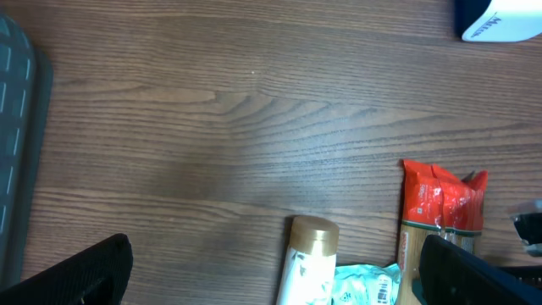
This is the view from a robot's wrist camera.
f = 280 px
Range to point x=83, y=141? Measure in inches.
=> roughly 12.0 in
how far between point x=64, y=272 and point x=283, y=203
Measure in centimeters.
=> roughly 25.1 cm
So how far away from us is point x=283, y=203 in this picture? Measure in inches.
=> roughly 12.1 in
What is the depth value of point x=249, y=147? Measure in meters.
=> roughly 0.310 m
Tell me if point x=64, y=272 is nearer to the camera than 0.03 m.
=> no
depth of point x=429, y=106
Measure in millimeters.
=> roughly 320 mm
